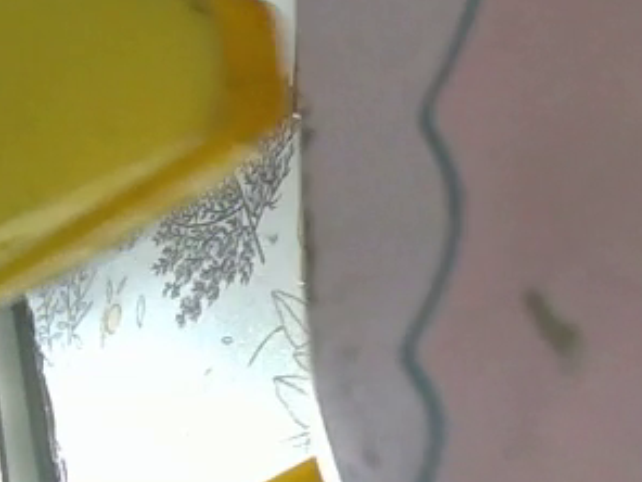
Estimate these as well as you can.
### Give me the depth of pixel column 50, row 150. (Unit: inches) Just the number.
3.0

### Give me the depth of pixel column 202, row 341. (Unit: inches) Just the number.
7.6

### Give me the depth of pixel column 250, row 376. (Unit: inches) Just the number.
6.9

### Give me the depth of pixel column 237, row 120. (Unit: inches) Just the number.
3.3

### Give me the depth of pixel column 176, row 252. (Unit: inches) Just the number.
8.4

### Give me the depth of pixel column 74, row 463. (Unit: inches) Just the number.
9.0

